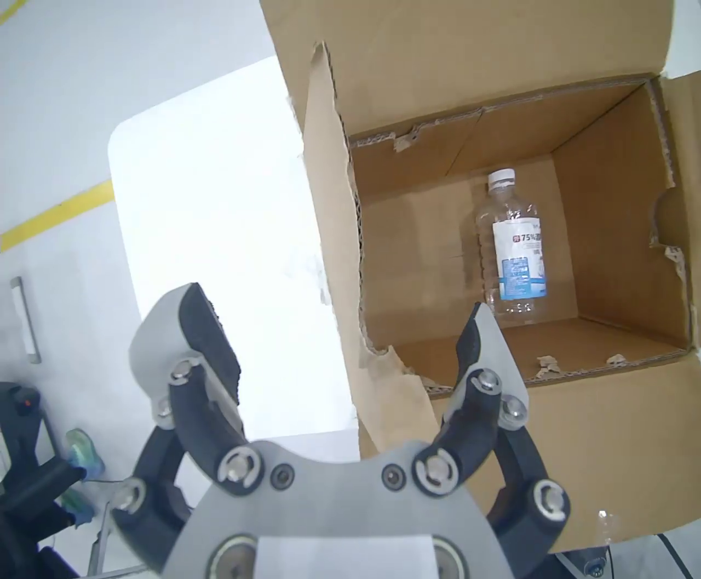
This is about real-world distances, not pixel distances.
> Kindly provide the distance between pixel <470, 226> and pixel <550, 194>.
Close to 4.3 in.
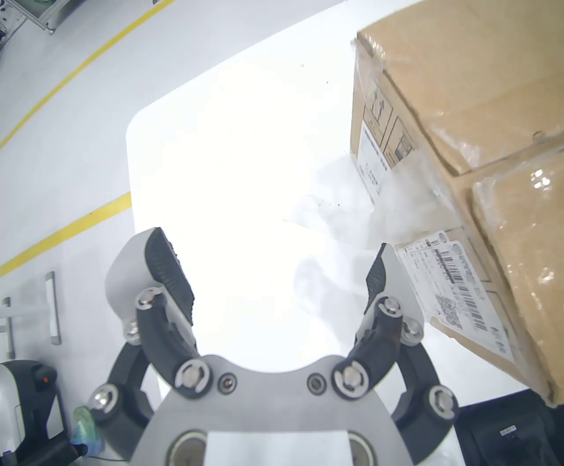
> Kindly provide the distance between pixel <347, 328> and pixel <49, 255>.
Close to 78.7 in.
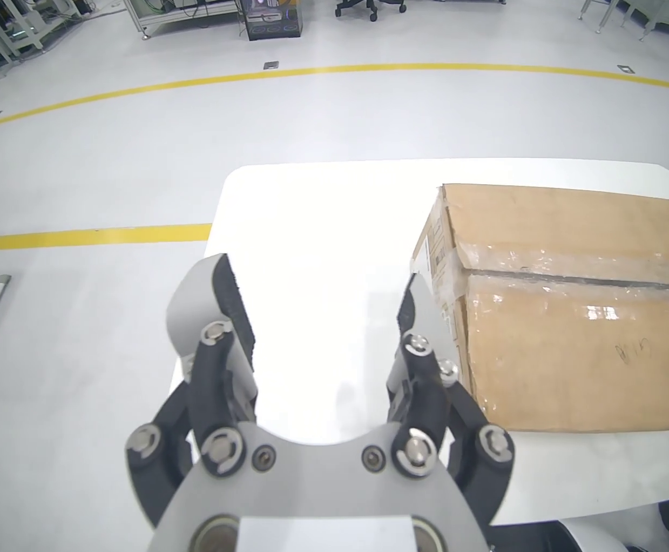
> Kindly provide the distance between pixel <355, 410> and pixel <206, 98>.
Close to 86.5 in.
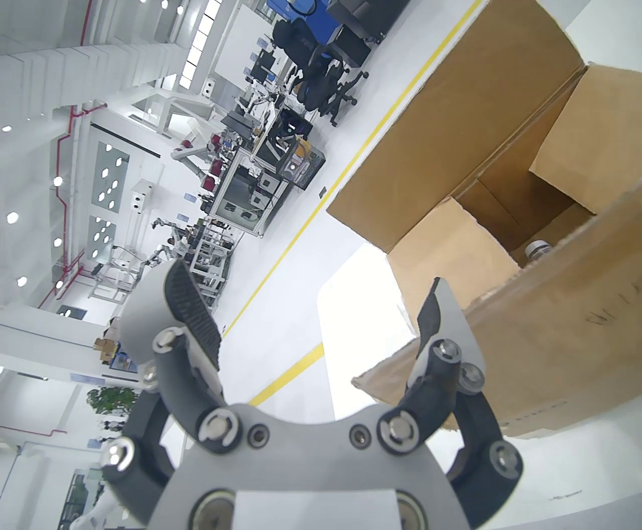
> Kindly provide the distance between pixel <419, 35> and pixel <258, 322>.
Close to 127.6 in.
